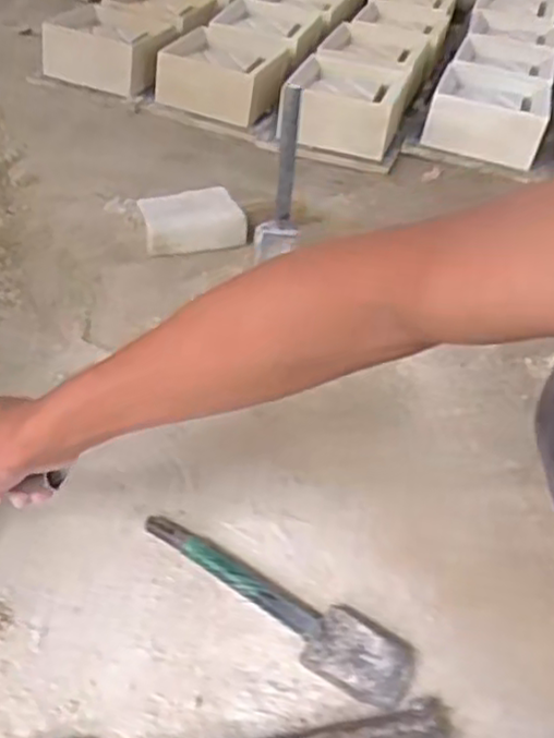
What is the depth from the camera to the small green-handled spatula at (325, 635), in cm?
60.8
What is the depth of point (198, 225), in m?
1.01
